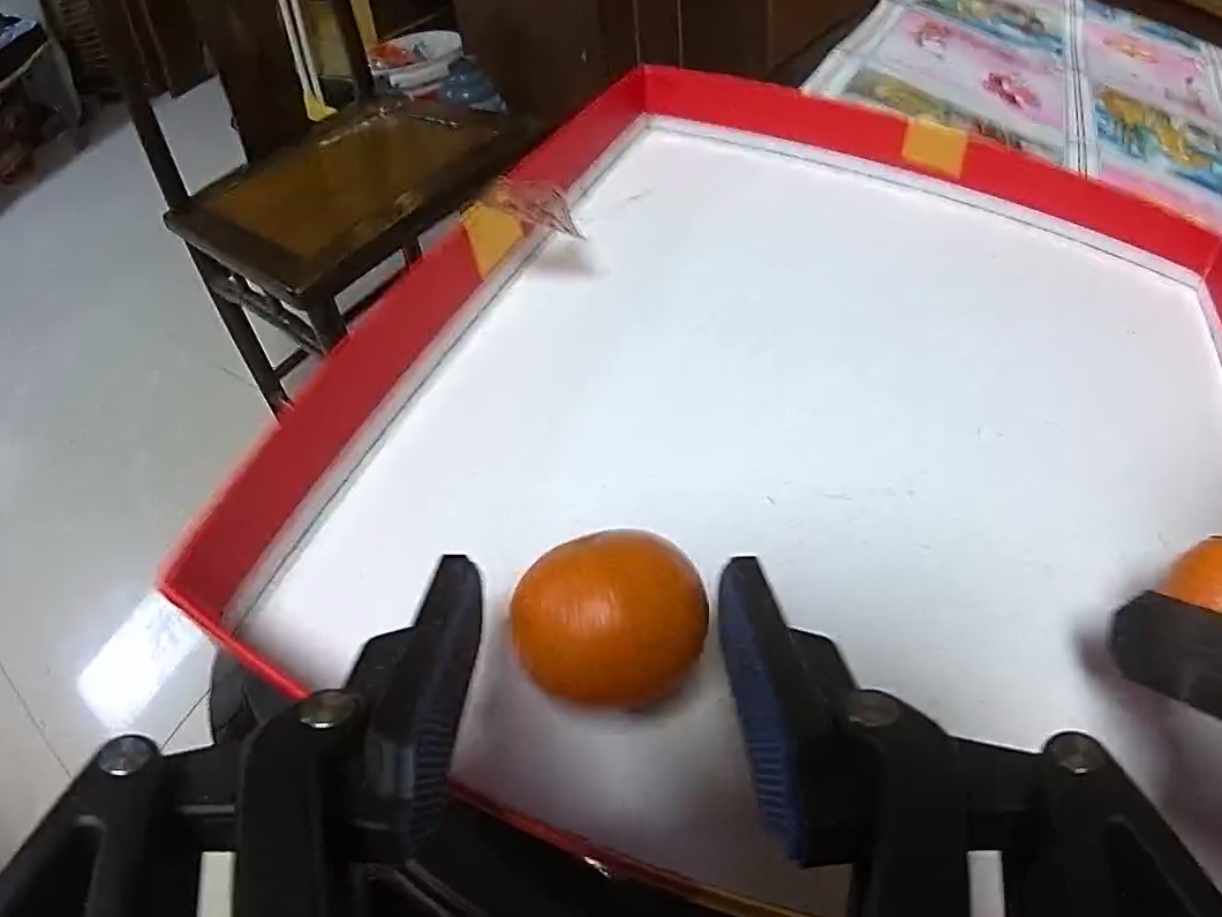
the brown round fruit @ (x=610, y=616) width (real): 0.033 m.
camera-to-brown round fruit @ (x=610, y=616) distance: 0.108 m.
